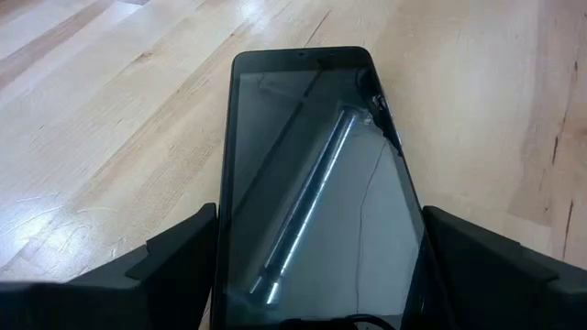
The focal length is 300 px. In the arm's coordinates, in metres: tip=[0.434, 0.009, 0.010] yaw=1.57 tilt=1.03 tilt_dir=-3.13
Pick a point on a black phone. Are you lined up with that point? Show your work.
Black phone: at (315, 183)
Spot straight below the gripper: (323, 220)
Gap right in the image ~ -0.003 m
Gap up in the image ~ 0.003 m
Image right, in the arm's axes = (cos(yaw), sin(yaw)) = (cos(1.57), sin(1.57)) = (0.001, 1.000)
Image up, in the arm's axes = (-sin(yaw), cos(yaw)) = (-1.000, 0.001)
Move = gap right * image right + gap up * image up = -0.003 * (0.001, 1.000) + 0.003 * (-1.000, 0.001) = (-0.003, -0.003) m
Goal = tip + move = (0.434, 0.009) + (-0.003, -0.003) = (0.431, 0.006) m
Distance to move = sqrt((-0.003)**2 + (-0.003)**2) = 0.004 m
Lined up (within 0.02 m)? 0.004 < 0.02, so yes
